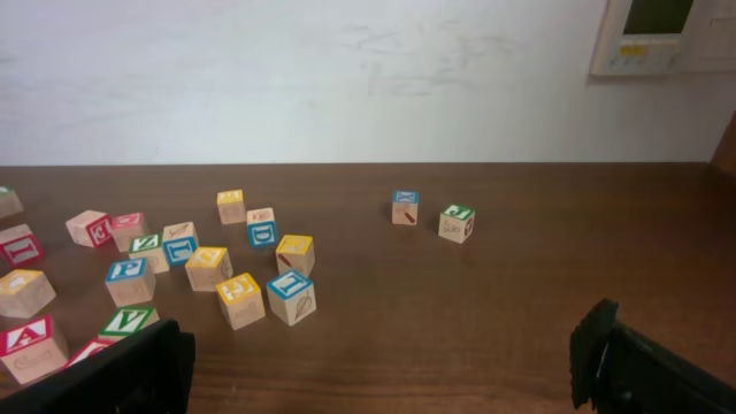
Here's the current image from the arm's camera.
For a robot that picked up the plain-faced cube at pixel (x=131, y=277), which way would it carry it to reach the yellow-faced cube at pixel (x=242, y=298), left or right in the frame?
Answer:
right
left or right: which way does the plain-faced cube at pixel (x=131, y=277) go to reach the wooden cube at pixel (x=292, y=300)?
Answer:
right
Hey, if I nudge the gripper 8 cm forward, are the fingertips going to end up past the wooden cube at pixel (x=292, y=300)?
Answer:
no
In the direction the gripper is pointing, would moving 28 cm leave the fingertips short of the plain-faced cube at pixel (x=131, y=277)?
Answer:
no
